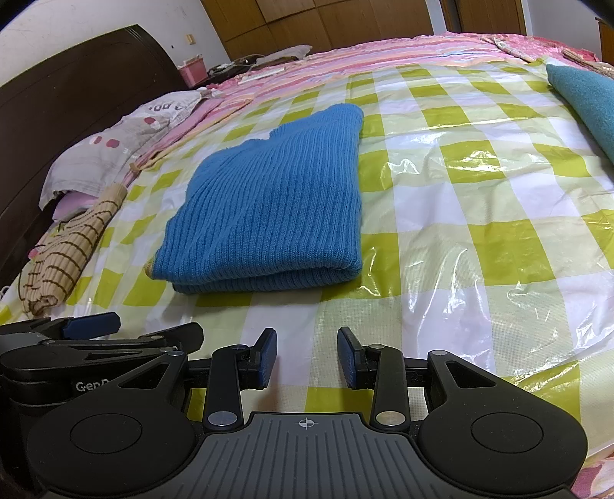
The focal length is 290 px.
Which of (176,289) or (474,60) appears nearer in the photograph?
(176,289)

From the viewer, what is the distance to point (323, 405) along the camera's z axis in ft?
0.480

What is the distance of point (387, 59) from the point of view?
61.7cm

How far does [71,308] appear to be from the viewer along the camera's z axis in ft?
1.064

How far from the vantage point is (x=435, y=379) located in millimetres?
73

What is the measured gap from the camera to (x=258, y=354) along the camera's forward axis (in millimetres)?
98

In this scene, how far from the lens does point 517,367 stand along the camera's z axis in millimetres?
118

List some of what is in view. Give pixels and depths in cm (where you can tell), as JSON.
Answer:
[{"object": "teal folded cloth", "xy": [587, 100]}, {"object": "blue ribbed knit sweater", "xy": [273, 207], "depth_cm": 20.0}, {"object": "green-and-white checked plastic sheet", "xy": [480, 215], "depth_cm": 18.8}, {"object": "dark headboard", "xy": [77, 92]}]

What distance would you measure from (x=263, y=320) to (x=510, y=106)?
40.6 centimetres

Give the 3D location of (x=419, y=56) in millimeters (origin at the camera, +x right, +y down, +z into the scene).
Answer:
(304, -572, 586)

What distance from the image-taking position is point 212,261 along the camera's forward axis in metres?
0.196

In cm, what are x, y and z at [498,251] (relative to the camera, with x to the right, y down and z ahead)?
(12.9, -0.9, 16.3)

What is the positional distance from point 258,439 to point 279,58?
1.617 m

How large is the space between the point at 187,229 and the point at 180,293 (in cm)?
6.6

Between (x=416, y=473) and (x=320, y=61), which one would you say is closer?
(x=416, y=473)

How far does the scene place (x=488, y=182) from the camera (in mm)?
207

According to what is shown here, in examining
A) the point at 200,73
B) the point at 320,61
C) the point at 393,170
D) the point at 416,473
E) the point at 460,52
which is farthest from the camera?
the point at 200,73

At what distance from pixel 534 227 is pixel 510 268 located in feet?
0.162
